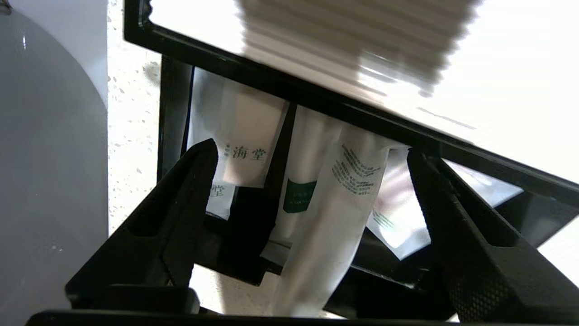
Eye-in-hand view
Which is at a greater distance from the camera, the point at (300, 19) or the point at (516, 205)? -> The point at (516, 205)
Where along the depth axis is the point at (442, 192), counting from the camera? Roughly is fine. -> About 0.09 meters
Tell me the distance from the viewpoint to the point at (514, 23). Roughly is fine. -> About 0.09 meters
